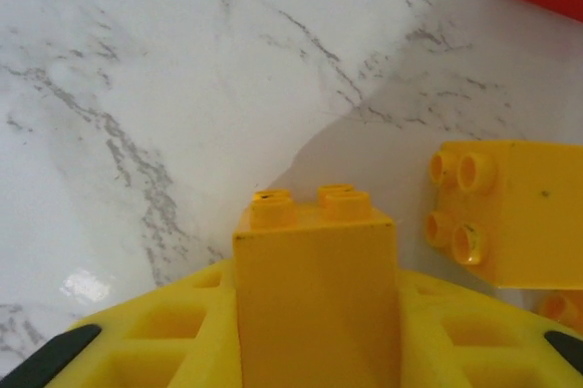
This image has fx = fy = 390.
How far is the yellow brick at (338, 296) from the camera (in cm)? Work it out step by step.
True span ≈ 3.1 cm
Endpoints: (237, 300), (398, 294)
Apparent span = √((398 - 237)² + (300 - 294)²) = 161 px
Depth = focal length × true span / apparent span = 390 × 3.1 / 161 = 7.5 cm
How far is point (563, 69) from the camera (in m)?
0.117
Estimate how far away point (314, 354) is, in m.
0.075
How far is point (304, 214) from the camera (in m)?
0.090
